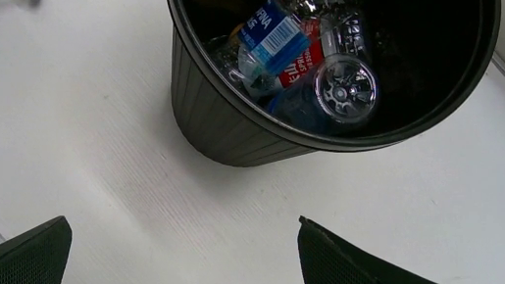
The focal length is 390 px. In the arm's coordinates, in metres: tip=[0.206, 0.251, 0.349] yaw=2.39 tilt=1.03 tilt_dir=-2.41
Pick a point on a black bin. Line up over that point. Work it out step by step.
Black bin: pixel (430, 9)
Where the gripper would land: (155, 232)
Offset right in the image ≈ 0.211 m
Offset up in the image ≈ 0.181 m
Image right, in the arm's axes = (cos(yaw), sin(yaw)) = (cos(2.39), sin(2.39)) = (-0.731, 0.683)
Image up, in the arm's axes = (-sin(yaw), cos(yaw)) = (-0.683, -0.731)
Move = offset right × image right + offset up × image up = 0.211 × (-0.731, 0.683) + 0.181 × (-0.683, -0.731) = (-0.278, 0.012) m
Goal = tip + move = (0.206, 0.251) + (-0.278, 0.012) = (-0.072, 0.263) m
Distance to move = √((-0.278)² + 0.012²) = 0.278 m
Lined up to begin with (within 0.02 m)? 0.278 ≥ 0.02, so no
